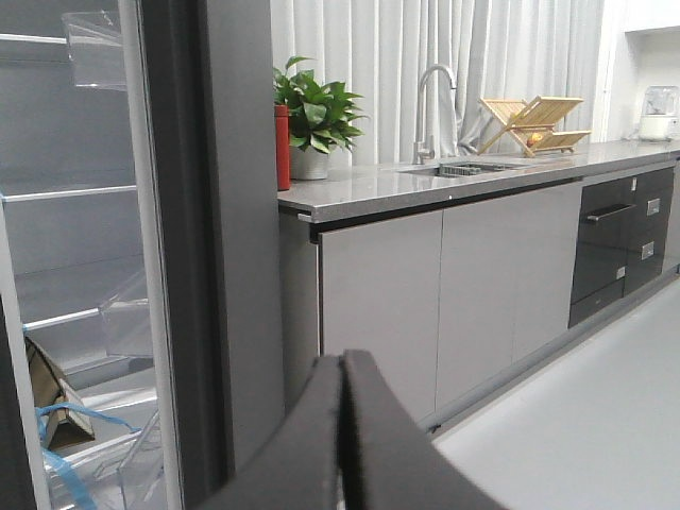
In this picture, how far from the camera is the spot at (254, 478), in feet? Depth: 0.2 feet.
Depth estimate for the spot at (558, 470), please. Measure in feet. Approximately 5.5 feet.
From where this photo was taken, how far away is the spot at (560, 404), in feet? Its depth is about 6.2 feet.
What's the depth to the spot at (580, 423), in feet? I'd estimate 6.1 feet.
What's the distance from my viewpoint to the spot at (627, 439), in feet? 6.1 feet or so.
Tell me the distance from the camera to the spot at (564, 471). Measure in feet. 5.6 feet or so.
